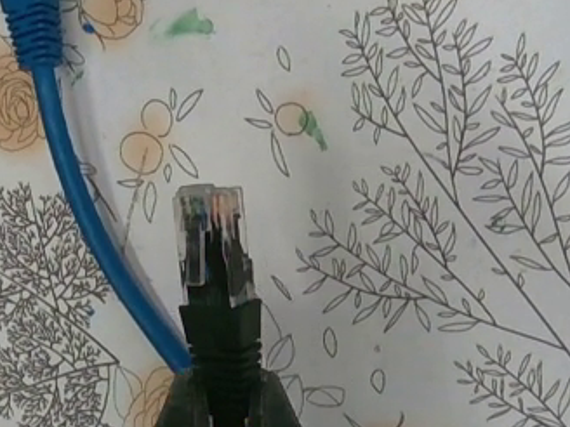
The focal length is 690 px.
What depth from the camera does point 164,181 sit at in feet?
0.602

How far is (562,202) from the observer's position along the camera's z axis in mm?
160

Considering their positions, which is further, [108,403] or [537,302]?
[108,403]

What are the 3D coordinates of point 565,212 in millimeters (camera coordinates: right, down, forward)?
(63, 0, 160)

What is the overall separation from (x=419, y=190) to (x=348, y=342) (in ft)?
0.137

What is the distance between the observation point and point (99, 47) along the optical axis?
0.186m

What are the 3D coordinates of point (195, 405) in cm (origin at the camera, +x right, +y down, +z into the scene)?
(-1.5, 3.3, 11.5)

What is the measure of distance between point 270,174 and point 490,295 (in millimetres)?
62

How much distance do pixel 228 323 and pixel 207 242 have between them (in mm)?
15

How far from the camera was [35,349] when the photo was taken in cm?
19.7

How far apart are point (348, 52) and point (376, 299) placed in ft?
0.197

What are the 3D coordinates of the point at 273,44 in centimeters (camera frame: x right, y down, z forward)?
(-0.3, -4.1, 17.5)

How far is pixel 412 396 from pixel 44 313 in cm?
10.7

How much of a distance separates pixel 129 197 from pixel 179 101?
0.029m

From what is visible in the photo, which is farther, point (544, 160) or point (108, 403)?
point (108, 403)

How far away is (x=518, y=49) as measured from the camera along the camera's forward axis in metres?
0.161

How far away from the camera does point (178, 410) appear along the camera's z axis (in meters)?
0.112

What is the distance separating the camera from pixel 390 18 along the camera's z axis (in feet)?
0.550

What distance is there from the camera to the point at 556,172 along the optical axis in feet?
0.524

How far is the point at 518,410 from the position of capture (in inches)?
6.44

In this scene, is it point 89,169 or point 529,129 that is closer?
point 529,129
